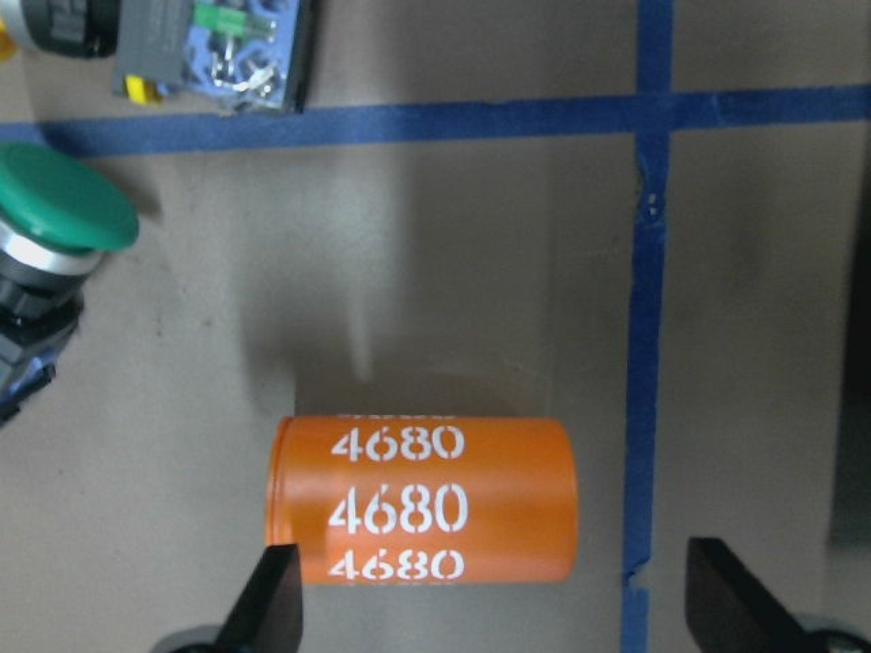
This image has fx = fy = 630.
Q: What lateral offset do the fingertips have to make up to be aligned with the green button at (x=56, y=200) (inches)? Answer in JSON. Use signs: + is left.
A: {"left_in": 4.1}
